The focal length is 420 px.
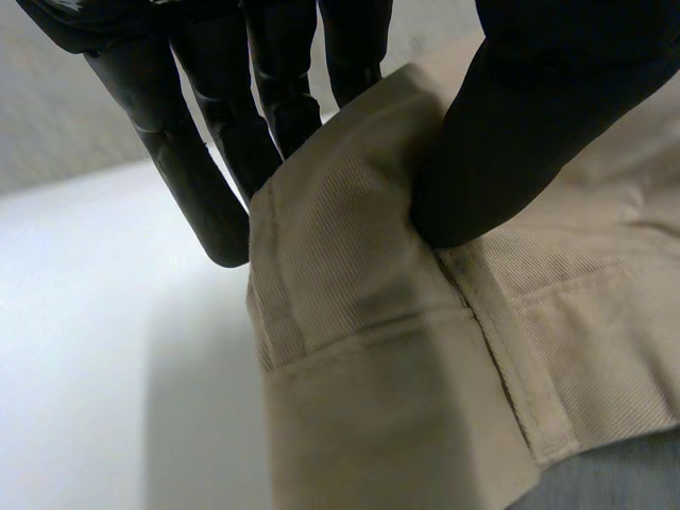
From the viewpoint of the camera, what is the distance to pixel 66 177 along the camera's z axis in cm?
54.6

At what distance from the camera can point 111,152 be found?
21.82 inches

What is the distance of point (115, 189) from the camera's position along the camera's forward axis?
1.531 feet

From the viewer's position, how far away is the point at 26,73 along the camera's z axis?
0.49 meters

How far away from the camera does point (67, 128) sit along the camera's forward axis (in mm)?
525

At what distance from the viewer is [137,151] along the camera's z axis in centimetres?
56.6

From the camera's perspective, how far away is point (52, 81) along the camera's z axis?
50.0cm
